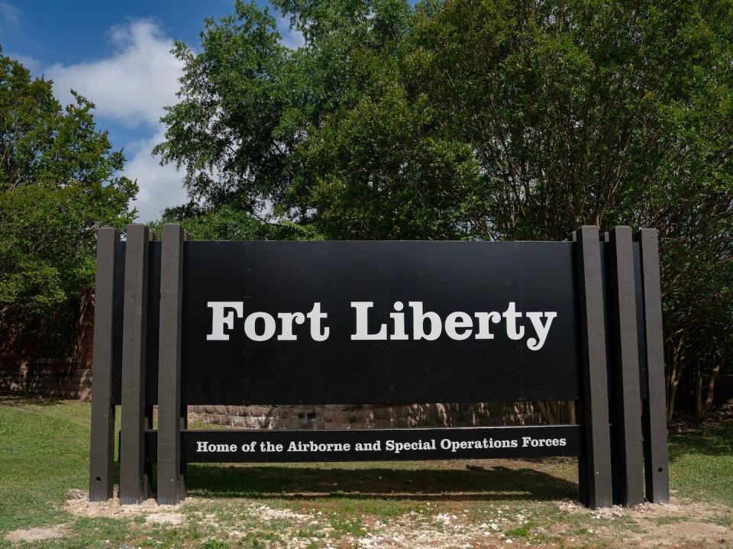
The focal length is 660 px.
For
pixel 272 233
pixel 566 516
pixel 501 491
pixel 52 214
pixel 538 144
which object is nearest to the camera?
pixel 566 516

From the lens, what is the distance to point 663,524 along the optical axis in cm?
691

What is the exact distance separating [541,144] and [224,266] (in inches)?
293

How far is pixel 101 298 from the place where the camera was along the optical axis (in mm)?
7492

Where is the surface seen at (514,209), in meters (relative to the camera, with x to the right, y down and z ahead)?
(3.04, -1.33, 13.57)

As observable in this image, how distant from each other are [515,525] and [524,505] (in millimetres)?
824

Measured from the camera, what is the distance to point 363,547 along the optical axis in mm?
6090

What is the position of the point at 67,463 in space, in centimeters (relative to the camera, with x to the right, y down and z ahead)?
(-474, 300, 1046)

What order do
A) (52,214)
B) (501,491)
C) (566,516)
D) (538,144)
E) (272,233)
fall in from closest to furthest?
(566,516)
(501,491)
(538,144)
(52,214)
(272,233)

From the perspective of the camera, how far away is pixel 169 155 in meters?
25.3

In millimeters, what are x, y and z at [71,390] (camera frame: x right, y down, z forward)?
(-8909, 3504, 19922)

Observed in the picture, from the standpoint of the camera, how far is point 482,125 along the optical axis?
43.0 ft

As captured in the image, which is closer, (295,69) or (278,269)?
(278,269)

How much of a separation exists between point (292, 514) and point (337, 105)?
1631 cm

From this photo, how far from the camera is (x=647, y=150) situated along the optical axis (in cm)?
1148

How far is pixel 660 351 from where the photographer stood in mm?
7691

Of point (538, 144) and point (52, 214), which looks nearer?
point (538, 144)

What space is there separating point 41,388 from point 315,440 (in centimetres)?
1699

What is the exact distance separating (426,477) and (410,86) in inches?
344

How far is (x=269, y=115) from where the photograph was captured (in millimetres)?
24031

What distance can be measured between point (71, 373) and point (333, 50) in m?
12.9

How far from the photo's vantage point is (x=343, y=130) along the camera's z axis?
14422 mm

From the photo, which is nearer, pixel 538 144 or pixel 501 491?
pixel 501 491
